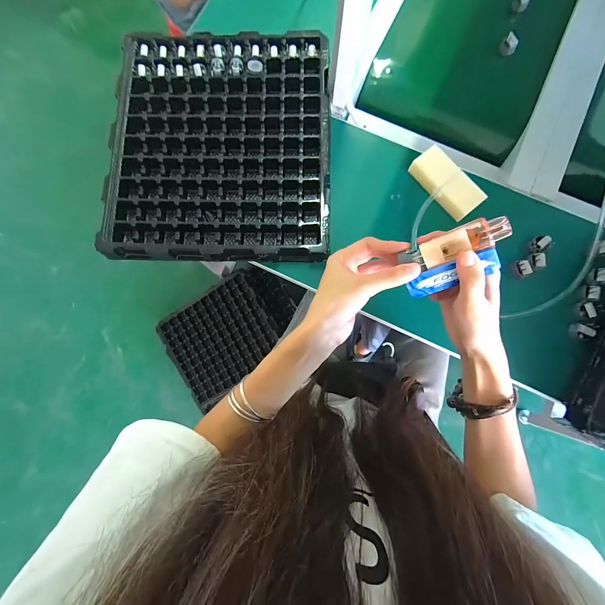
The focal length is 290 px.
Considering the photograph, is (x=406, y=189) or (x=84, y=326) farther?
(x=84, y=326)

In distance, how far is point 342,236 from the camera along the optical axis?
1.556 ft

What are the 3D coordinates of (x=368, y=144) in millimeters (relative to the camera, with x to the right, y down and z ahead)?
(115, -275, 498)

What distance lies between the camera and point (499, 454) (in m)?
0.32

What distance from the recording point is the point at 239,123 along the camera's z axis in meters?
0.48

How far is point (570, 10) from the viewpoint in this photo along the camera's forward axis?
535 millimetres

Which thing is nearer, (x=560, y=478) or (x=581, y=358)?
(x=581, y=358)

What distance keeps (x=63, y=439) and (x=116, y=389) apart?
29.6 centimetres

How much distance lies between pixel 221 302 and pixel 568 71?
99.9 cm

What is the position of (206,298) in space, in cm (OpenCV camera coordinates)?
(-34.6, -1.5, 102.8)

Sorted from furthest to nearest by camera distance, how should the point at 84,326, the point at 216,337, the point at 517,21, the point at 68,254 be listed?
the point at 68,254
the point at 84,326
the point at 216,337
the point at 517,21

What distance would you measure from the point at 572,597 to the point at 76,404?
1424 millimetres

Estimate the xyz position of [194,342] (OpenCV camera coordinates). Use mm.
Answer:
(-398, 146, 1051)

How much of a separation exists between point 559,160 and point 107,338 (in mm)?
1428

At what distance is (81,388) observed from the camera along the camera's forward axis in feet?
3.64

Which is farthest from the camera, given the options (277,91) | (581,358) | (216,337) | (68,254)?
(68,254)

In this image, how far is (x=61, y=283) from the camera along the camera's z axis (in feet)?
3.89

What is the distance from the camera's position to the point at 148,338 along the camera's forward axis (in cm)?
115.9

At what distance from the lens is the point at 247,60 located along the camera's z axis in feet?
1.60

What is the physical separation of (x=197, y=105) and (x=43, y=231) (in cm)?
123.4

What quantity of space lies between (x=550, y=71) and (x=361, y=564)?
794mm

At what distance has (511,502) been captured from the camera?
1.012ft

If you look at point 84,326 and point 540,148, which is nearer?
point 540,148
